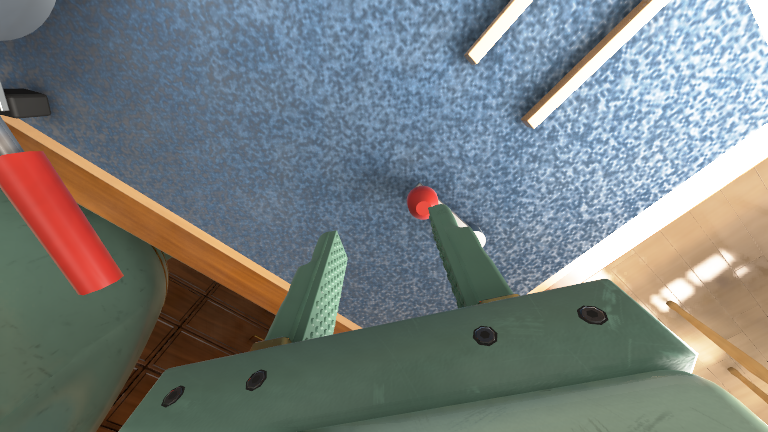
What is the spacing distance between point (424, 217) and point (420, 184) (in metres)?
0.038

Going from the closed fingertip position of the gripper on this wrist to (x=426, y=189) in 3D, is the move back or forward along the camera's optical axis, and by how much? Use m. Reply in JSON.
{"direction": "forward", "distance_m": 0.061}

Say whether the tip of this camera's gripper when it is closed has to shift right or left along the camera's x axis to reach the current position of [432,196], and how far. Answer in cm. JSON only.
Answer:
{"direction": "right", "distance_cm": 3.6}

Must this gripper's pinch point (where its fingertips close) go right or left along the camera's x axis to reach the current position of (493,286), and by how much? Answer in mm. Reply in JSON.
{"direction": "right", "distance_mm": 32}

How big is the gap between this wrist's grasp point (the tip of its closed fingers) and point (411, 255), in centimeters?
13.8

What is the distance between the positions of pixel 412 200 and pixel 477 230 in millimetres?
82

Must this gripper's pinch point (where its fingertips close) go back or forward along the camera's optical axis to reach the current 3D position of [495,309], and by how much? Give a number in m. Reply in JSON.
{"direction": "back", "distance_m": 0.093}

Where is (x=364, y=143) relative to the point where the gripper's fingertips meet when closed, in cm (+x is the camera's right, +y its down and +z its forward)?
(-1.8, -7.3, 8.2)

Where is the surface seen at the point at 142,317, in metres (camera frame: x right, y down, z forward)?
(-0.320, 0.134, 0.359)

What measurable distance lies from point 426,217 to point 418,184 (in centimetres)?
3.8

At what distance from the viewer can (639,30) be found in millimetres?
199

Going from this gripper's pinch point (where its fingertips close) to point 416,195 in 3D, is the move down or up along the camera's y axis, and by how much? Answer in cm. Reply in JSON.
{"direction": "up", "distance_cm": 2.6}

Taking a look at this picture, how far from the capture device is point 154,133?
0.231 metres

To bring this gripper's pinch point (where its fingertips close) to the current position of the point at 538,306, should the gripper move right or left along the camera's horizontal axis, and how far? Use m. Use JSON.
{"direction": "right", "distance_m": 0.032}

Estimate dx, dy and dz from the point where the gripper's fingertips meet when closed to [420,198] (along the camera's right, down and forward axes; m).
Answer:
(0.027, -0.023, 0.056)

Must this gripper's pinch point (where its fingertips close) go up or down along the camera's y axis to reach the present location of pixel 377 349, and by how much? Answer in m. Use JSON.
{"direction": "down", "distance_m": 0.019}

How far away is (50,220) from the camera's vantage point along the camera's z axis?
0.163 metres

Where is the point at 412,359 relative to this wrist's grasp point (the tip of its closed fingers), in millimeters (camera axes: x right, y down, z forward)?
(5, 19, -98)

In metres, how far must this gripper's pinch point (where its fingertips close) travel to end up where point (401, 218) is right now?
0.114

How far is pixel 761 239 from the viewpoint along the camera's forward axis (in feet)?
4.445
